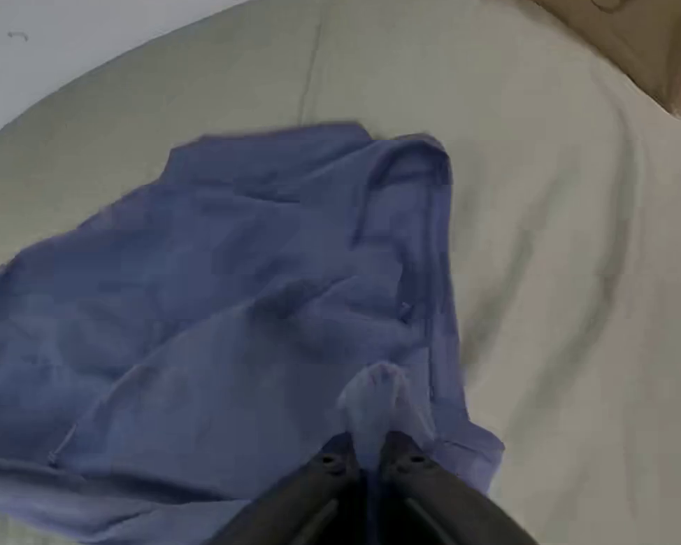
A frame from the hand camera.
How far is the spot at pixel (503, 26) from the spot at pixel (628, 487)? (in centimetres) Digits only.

49.2

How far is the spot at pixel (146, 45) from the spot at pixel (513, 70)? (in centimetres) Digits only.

67.7

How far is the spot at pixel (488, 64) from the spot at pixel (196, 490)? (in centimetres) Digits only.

43.9

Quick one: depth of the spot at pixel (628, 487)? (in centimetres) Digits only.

14.9

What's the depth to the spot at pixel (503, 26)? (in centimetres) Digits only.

40.4

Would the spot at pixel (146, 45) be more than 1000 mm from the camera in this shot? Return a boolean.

false

